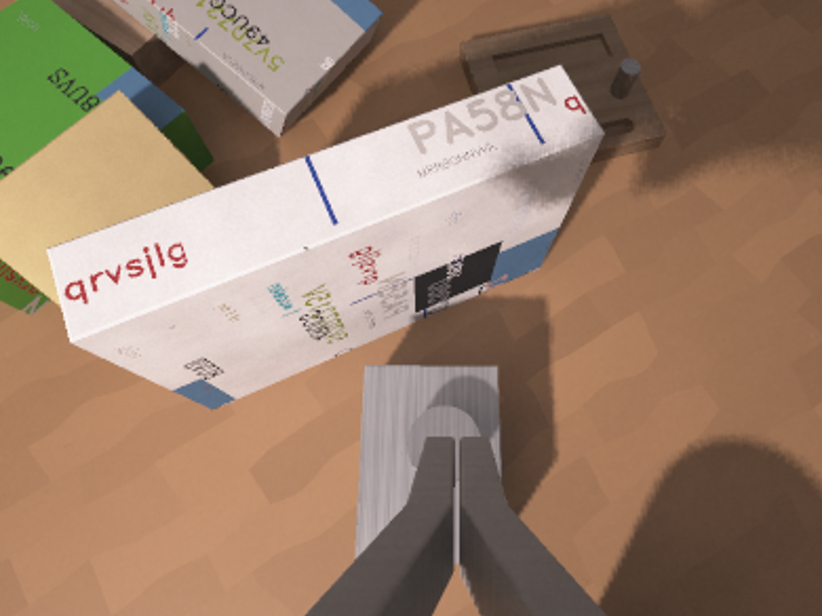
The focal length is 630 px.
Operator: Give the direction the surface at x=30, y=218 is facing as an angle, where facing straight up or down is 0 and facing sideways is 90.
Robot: 39°.
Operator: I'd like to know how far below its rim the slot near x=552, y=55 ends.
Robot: 0.4 centimetres.
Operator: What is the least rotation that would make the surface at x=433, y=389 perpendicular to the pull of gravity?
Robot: 0°.
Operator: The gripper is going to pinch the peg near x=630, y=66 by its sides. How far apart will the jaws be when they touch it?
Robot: 1.0 centimetres.
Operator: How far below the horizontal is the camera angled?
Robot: 73°.
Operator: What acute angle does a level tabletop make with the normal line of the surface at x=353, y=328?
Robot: 0°.
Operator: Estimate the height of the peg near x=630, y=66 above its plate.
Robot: 1.9 centimetres.
